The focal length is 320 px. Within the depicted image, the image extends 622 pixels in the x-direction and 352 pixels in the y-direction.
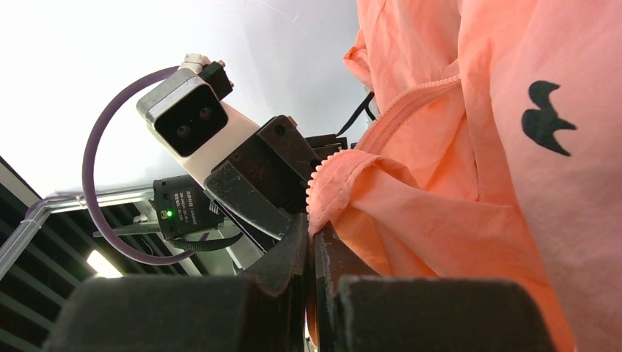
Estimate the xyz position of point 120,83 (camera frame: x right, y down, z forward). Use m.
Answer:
(-0.405, -0.200, 0.657)

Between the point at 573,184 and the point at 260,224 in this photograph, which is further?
the point at 260,224

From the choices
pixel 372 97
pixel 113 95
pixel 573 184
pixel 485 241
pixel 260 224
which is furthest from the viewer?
pixel 113 95

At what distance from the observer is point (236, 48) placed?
24.46 inches

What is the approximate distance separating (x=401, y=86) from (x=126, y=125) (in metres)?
0.677

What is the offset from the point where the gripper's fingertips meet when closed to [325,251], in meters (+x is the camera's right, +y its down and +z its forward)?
(0.004, 0.003, -0.055)

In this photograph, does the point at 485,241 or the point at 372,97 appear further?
the point at 372,97

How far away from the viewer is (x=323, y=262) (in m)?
0.086

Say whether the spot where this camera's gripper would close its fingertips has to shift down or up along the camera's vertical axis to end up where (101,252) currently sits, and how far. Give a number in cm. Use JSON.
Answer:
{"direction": "down", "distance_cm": 56.7}

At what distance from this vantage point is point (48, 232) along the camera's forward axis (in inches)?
80.36

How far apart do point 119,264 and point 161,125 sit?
3.098 meters

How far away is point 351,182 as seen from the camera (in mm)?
136

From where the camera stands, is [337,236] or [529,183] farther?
[337,236]

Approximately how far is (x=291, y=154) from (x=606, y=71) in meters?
0.162

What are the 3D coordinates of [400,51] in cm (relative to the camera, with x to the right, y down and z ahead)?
(7.7, -11.3, 27.9)

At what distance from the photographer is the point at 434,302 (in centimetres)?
3.2

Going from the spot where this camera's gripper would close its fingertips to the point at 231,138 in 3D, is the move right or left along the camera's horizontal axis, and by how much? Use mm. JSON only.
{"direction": "left", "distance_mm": 56}

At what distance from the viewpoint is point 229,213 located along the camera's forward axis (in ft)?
0.689

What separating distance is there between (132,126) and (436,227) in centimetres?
76.9

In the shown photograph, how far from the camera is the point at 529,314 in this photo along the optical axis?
0.031 metres

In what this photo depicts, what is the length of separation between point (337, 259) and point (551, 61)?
71 millimetres

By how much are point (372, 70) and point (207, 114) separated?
18.9cm

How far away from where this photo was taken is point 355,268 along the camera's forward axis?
0.082 m

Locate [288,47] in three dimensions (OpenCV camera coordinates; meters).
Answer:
(-0.050, -0.262, 0.625)

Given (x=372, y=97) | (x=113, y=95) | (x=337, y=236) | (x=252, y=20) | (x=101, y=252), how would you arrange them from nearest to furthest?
(x=337, y=236), (x=372, y=97), (x=252, y=20), (x=113, y=95), (x=101, y=252)

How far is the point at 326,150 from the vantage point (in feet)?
1.257

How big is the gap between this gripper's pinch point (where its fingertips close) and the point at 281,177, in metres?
0.072
